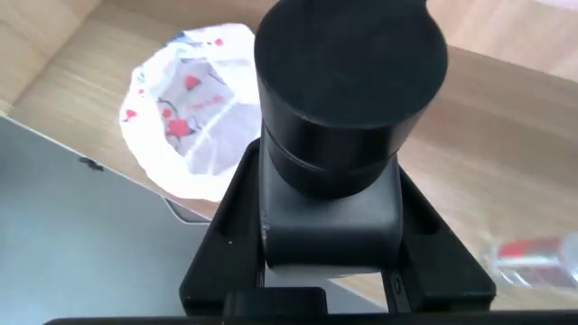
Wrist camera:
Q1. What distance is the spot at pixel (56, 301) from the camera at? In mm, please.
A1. About 1118 millimetres.

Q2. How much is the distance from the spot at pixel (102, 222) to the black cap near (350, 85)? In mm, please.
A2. About 1414 millimetres.

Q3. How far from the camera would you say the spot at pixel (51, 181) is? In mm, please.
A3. About 1282 millimetres.

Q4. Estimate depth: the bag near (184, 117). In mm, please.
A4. About 536 millimetres.

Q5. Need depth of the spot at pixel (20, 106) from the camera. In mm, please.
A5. About 589 millimetres.

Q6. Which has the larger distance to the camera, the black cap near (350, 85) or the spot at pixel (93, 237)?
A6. The spot at pixel (93, 237).

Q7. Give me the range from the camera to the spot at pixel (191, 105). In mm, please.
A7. About 543 millimetres.

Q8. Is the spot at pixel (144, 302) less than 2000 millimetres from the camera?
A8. Yes.

